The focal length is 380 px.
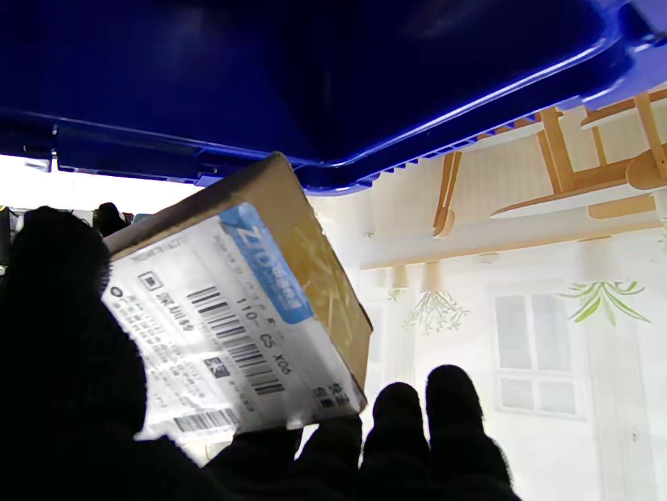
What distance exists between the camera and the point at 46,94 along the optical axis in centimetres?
16.0

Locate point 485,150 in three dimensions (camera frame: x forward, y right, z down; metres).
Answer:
(0.620, 0.234, -0.154)

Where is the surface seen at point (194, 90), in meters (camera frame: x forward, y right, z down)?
(0.208, -0.078, -0.088)

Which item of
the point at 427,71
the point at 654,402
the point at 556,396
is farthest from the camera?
the point at 556,396

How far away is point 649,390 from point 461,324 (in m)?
0.21

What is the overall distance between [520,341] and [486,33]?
16.98 inches

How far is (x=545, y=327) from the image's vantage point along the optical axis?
502 mm

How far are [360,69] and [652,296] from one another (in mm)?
428

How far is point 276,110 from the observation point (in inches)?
9.56

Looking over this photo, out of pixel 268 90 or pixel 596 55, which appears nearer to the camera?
pixel 596 55

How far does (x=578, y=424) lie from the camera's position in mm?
458

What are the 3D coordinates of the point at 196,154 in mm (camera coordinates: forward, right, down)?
(214, -79, -55)

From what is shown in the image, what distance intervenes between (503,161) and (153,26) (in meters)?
0.53

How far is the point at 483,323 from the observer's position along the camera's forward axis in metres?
0.55

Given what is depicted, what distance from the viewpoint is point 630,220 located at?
480 mm

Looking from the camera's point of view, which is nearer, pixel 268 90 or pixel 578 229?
pixel 268 90

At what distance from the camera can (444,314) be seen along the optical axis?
587mm

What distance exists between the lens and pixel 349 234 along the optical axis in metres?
0.72

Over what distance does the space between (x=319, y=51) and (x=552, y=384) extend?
18.21 inches

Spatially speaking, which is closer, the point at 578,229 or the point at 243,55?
the point at 243,55

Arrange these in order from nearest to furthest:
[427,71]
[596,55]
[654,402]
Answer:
[596,55], [427,71], [654,402]

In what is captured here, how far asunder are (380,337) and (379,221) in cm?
20.6

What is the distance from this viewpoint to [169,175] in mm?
204
